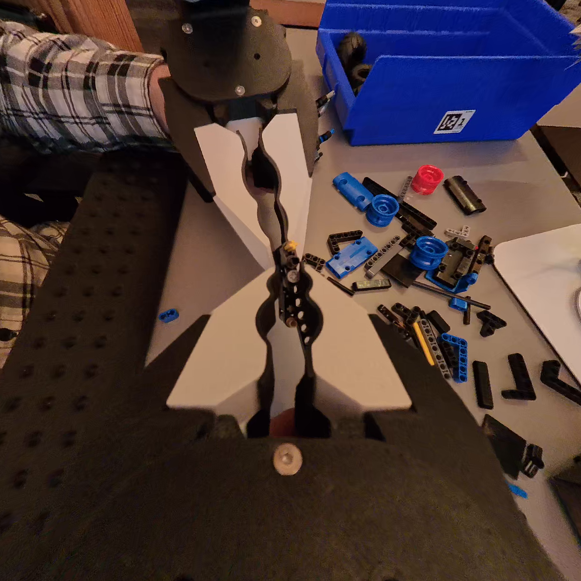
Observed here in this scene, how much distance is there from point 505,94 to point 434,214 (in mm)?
169

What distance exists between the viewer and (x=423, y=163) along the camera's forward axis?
33.4cm

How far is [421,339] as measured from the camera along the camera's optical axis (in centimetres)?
22.3

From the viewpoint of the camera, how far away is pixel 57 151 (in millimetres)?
304

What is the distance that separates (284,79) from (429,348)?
23.3 centimetres

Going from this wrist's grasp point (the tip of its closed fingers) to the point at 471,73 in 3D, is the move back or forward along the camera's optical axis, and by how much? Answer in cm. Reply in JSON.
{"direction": "forward", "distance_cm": 11.4}

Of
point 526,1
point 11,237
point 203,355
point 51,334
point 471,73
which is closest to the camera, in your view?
point 203,355

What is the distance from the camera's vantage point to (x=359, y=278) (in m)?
0.253

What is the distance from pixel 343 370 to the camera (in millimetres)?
72

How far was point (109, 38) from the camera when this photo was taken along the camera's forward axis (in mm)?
453

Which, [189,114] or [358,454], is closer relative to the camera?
[358,454]

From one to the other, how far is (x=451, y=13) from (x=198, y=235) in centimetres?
50.8

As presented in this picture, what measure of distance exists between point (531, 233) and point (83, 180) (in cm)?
64.2

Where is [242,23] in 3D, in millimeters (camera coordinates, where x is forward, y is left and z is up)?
(145, 28, 158)

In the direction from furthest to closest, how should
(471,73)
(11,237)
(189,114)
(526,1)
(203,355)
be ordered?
(526,1) → (471,73) → (11,237) → (189,114) → (203,355)

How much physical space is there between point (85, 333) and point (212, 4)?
235 mm

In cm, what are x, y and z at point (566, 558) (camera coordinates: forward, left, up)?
(16.8, -19.1, -18.4)

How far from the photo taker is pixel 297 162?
15.4cm

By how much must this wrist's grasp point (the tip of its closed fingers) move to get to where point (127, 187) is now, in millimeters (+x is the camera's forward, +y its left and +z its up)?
(107, 174, 95)

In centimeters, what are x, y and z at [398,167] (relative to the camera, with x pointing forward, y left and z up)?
(32.8, -14.6, 16.6)

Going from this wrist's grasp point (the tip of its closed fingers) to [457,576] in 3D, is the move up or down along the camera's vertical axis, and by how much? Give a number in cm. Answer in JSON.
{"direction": "down", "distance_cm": 5.8}

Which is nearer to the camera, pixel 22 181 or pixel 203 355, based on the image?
pixel 203 355

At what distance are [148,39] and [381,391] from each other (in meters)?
2.662

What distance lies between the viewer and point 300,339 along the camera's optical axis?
0.468 ft

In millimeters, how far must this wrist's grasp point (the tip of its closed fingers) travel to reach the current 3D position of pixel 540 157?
452

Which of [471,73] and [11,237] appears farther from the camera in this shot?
[471,73]

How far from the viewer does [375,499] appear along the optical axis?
0.145 ft
